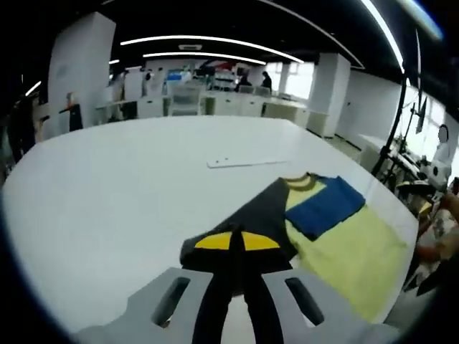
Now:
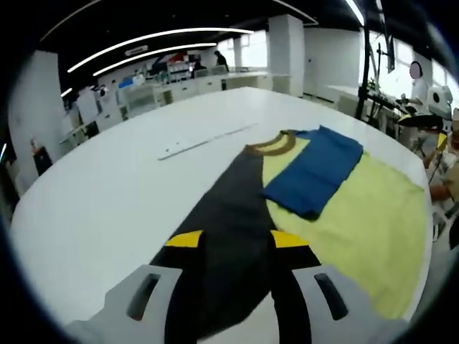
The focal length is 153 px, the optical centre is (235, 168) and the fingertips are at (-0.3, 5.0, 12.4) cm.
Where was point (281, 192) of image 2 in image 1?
[296, 217]
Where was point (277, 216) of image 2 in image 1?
[290, 231]
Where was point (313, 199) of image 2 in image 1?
[316, 227]
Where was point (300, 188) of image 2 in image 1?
[310, 217]
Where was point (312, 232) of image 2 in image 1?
[310, 248]
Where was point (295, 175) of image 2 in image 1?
[308, 208]
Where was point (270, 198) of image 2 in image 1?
[288, 218]
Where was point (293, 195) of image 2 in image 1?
[304, 221]
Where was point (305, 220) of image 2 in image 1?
[307, 239]
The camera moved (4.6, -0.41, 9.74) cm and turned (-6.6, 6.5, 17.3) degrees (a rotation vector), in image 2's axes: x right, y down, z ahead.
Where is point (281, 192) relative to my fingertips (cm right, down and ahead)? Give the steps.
Same point in image 1: (296, 217)
Lens distortion: too large to triangulate
Depth by eye ≈ 20.6 cm
Right of the camera ≈ 6.4 cm
Down from the camera ≈ 3.4 cm
From the fingertips = (right, down, depth) - fingertips = (6.4, 3.4, 20.6) - (-0.3, 5.0, 12.4) = (6.7, -1.6, 8.2) cm
Between the fingers? no
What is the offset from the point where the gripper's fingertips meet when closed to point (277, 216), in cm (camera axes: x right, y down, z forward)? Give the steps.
Same point in image 1: (290, 231)
Lens distortion: too large to triangulate
Depth by eye ≈ 17.7 cm
Right of the camera ≈ 5.1 cm
Down from the camera ≈ 6.0 cm
From the fingertips = (right, down, depth) - fingertips = (5.1, 6.0, 17.7) - (-0.3, 5.0, 12.4) = (5.4, 1.0, 5.3) cm
Between the fingers? no
